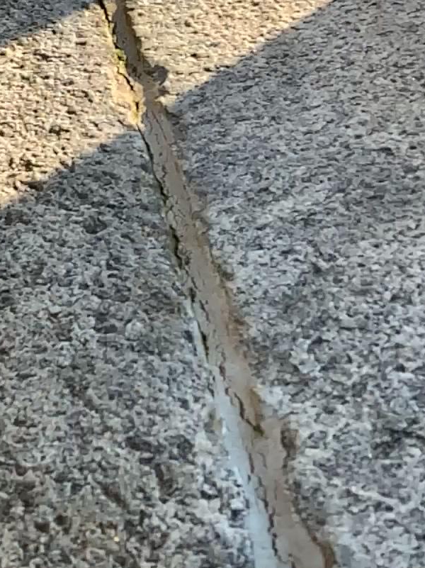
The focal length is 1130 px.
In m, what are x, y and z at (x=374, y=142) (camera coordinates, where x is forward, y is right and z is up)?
(0.54, 0.08, 0.07)

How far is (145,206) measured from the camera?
0.51 metres

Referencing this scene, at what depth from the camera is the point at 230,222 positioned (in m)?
0.50

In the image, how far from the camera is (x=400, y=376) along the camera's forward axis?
433 mm

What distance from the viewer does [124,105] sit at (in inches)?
22.5

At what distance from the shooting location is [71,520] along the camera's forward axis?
0.39 meters

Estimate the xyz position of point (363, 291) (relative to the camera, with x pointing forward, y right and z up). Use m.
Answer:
(0.47, 0.06, 0.00)

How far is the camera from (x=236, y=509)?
390mm

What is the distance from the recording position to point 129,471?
0.40 m

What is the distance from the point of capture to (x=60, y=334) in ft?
1.47

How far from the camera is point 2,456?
40cm
